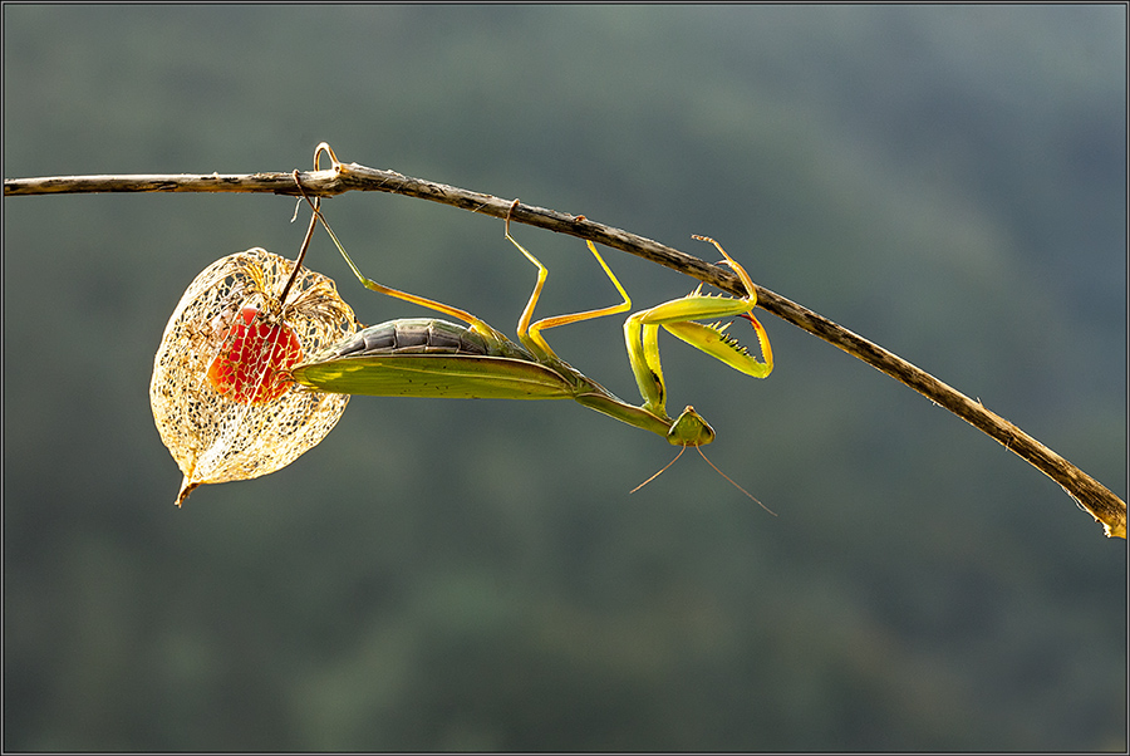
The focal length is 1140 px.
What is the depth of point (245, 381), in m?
0.178
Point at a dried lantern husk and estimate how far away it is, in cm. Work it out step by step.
Position in the image: (245, 368)
Edge pixels: (180, 504), (285, 260)
Size in pixels = sqrt((285 - 180)^2 + (504 - 260)^2) = 266 px
Physical size ≈ 4.2 cm
Distance = focal length * physical size / size in pixels = 1140 * 4.2 / 266 = 18.0 cm
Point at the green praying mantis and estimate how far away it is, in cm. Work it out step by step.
Position in the image: (531, 358)
Edge pixels: (298, 366), (772, 358)
Size in pixels = sqrt((772 - 298)^2 + (366 - 358)^2) = 474 px
Physical size ≈ 7.1 cm
Distance = focal length * physical size / size in pixels = 1140 * 7.1 / 474 = 17.1 cm
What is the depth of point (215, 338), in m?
0.178
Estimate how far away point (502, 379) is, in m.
0.172
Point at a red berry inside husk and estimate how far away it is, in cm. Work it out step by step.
Position in the image: (255, 361)
Edge pixels: (227, 397), (281, 323)
Size in pixels = sqrt((281 - 227)^2 + (397 - 323)^2) = 92 px
Physical size ≈ 1.4 cm
Distance = focal length * physical size / size in pixels = 1140 * 1.4 / 92 = 17.3 cm
